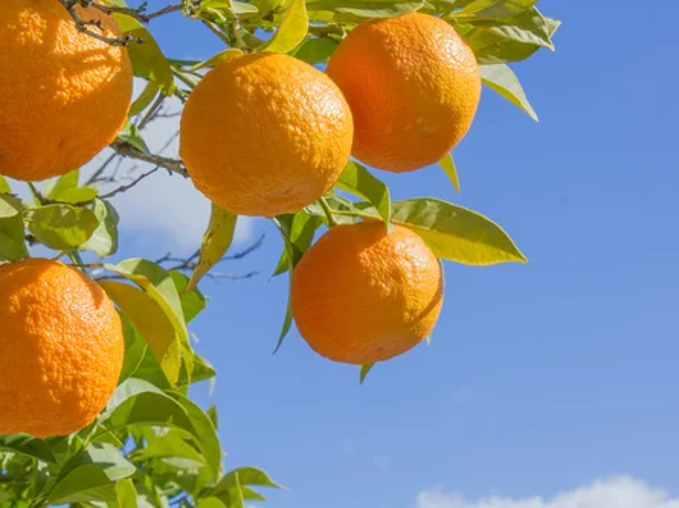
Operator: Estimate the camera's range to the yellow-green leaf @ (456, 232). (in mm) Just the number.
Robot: 763
